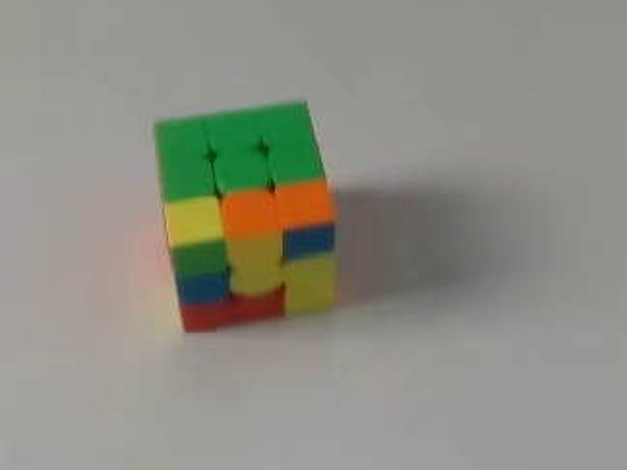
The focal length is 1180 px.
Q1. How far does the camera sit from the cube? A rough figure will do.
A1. 15 inches

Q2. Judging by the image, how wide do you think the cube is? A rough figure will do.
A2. 2 inches

